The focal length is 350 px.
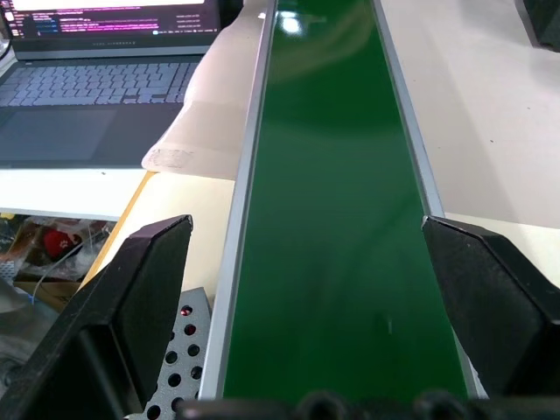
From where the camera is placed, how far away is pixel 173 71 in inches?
17.02

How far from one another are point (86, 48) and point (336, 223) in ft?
1.541

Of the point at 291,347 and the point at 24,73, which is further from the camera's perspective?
the point at 24,73

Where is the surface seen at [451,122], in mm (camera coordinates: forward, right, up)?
(283, 140, 73)

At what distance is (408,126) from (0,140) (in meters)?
0.427

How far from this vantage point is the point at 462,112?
29.1cm

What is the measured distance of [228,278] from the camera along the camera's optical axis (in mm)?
129

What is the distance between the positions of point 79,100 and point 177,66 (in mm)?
125

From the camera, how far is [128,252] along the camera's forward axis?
0.242ft

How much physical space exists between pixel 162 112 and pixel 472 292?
1.250ft

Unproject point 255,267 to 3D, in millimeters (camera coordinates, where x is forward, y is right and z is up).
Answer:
(132, -10, -21)

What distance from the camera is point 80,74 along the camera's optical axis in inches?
17.53

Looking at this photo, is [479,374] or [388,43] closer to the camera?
[479,374]

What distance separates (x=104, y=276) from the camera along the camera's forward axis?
68 mm

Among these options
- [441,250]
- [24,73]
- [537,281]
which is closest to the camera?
[537,281]

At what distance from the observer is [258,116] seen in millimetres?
154

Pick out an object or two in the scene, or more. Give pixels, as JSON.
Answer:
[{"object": "green conveyor belt", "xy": [337, 219]}]

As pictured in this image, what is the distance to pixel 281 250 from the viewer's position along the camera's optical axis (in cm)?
13.5
